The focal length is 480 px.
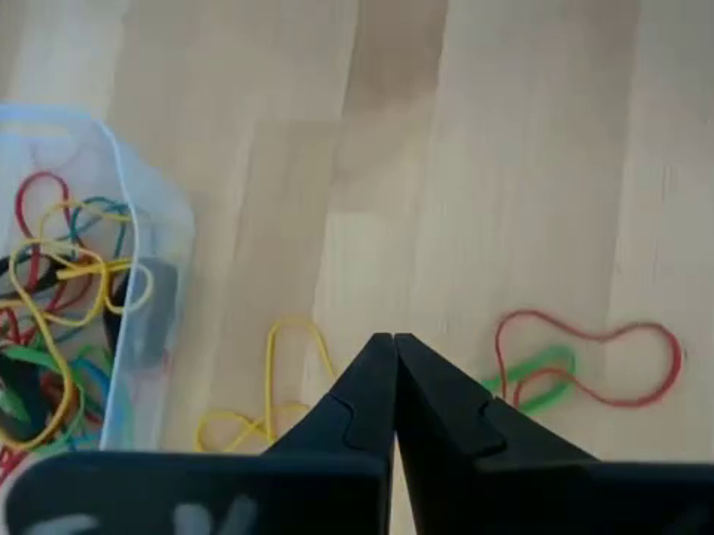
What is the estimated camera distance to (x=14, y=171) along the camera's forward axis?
0.271 m

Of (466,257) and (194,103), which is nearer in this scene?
(466,257)

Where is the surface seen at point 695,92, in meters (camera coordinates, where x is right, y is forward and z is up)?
(0.158, 0.233, 0.082)

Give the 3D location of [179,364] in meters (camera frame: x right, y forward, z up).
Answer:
(-0.093, 0.247, -0.051)

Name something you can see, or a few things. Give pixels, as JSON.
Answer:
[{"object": "yellow band", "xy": [277, 378]}]

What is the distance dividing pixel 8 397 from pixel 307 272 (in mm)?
166

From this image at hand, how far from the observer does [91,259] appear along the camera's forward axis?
24.5 cm

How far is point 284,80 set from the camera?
25.8 centimetres

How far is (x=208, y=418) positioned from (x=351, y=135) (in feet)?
0.534

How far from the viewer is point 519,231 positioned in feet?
0.770

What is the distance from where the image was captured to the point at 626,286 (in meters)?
0.226

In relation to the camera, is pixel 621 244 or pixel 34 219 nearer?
pixel 621 244

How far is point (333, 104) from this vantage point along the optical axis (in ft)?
0.831

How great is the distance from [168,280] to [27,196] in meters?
0.110

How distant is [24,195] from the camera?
266 mm

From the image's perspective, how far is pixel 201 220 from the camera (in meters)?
0.255

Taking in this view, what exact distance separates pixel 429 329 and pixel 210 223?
126 mm
